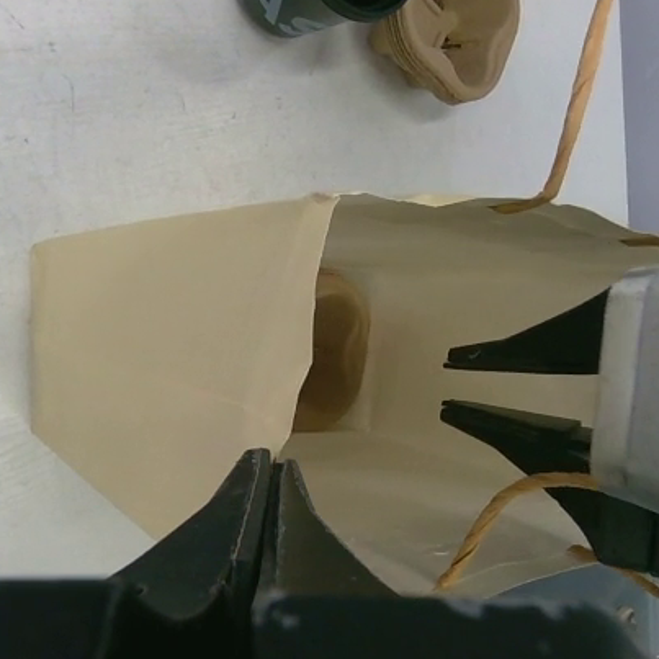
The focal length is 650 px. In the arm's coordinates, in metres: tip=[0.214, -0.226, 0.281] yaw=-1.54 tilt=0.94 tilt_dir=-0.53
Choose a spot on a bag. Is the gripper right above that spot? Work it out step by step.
Bag: at (174, 322)
Where the gripper would land: (175, 432)
Error right in the picture ≈ 0.006 m
Error up in the picture ≈ 0.033 m
Picture right, in the arm's axes = (cos(yaw), sin(yaw)) = (cos(-1.54), sin(-1.54)) = (0.031, -1.000)
Picture up, in the arm's axes = (-sin(yaw), cos(yaw)) = (1.000, 0.031)
Move = error right × picture right + error up × picture up = 0.006 × (0.031, -1.000) + 0.033 × (1.000, 0.031) = (0.033, -0.005) m
New position = tip + move = (0.214, -0.226) + (0.033, -0.005) = (0.247, -0.231) m
Length of the move = √(0.033² + (-0.005)²) = 0.033 m
Lined up (within 0.02 m)? 0.033 ≥ 0.02, so no
